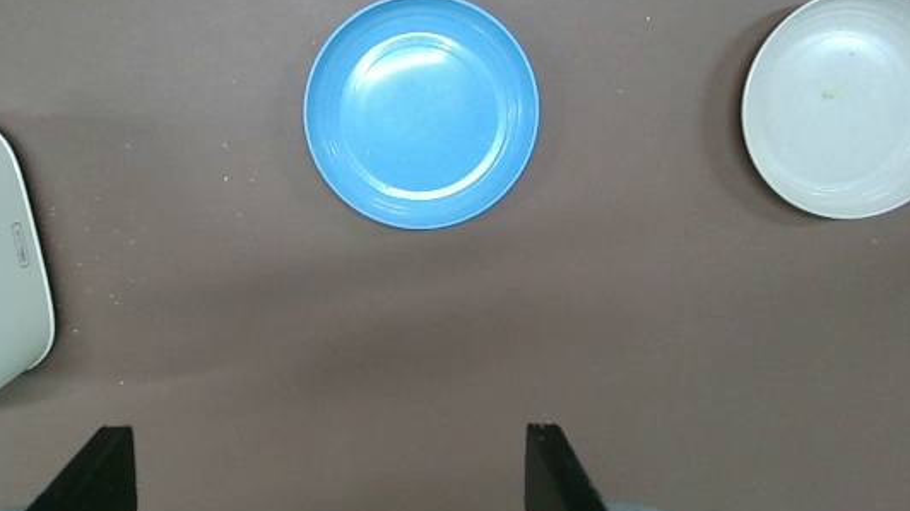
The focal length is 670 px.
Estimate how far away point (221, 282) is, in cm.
59.7
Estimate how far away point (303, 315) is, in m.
0.601
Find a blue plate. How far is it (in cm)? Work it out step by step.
Location: (421, 94)
Opposite edges: (305, 111), (537, 111)
Size in pixels = 537 − 305 = 232 px
True size ≈ 19.7 cm
Distance from the camera = focal length × true size / size in pixels = 670 × 19.7 / 232 = 56.9 cm
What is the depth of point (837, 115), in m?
0.578
